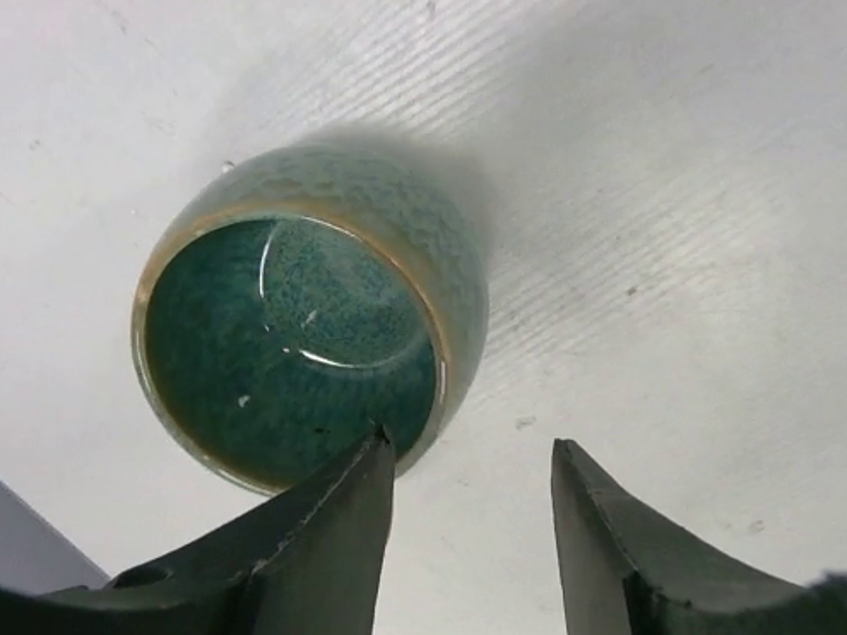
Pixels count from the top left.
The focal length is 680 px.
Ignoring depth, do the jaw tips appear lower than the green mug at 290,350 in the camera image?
yes
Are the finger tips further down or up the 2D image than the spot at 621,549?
up
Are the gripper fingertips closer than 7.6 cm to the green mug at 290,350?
no
